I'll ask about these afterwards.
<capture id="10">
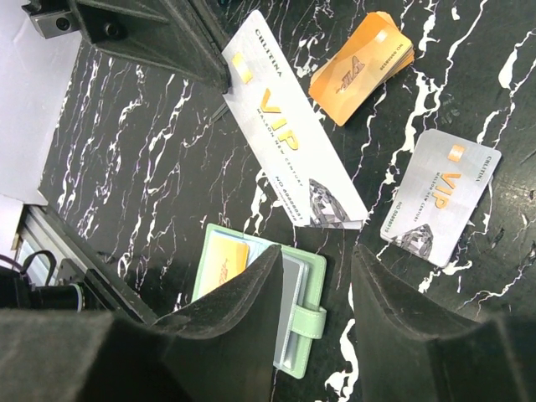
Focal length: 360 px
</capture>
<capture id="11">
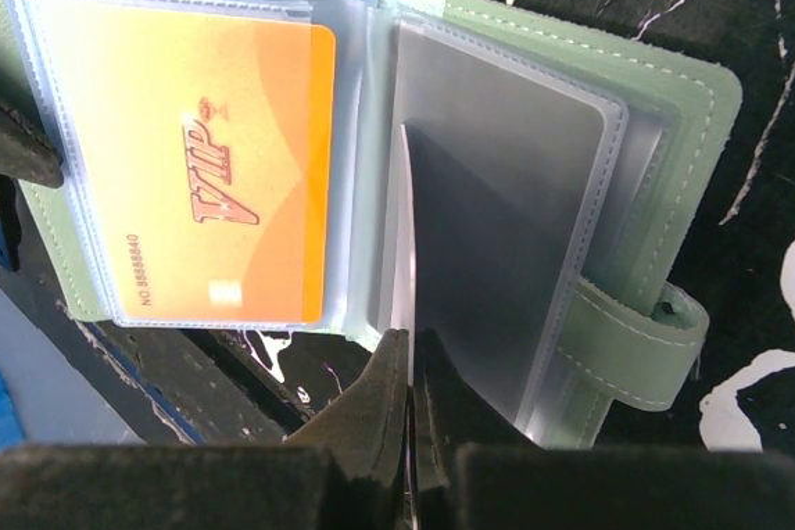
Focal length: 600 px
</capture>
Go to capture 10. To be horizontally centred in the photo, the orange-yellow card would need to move left.
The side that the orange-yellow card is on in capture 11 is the left.
